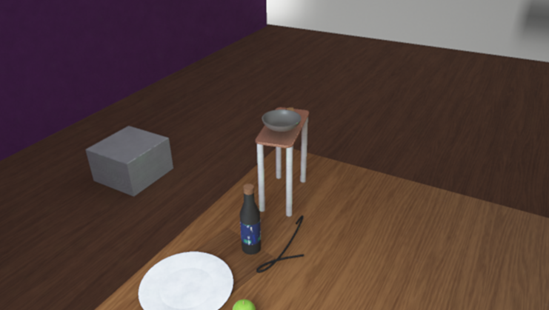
Operator: i need the depth for the bowl located at (x=281, y=120)
(Unit: meters) Return JSON.
Robot: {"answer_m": 1.48}
Operator: How far into the scene is the bottle located at (x=250, y=222), counting from the camera in meters? Return JSON.
Robot: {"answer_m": 1.28}
Operator: Distance, the bowl located at (x=281, y=120) to the plate located at (x=185, y=287) in meters? Return JSON.
Robot: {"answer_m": 0.61}
Operator: Is it point (x=278, y=172) or point (x=335, y=276) that's closer to the camera? Return JSON.
Robot: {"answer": "point (x=335, y=276)"}
Operator: If I'm looking through this camera, how far away is the plate located at (x=185, y=287) in meters? Return JSON.
Robot: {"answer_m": 1.23}
Operator: Judge whether point (x=275, y=116) lies more than 4 m away from the camera. Return JSON.
Robot: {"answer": false}
Operator: the depth at point (x=255, y=232) in meters? Return JSON.
Robot: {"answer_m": 1.30}
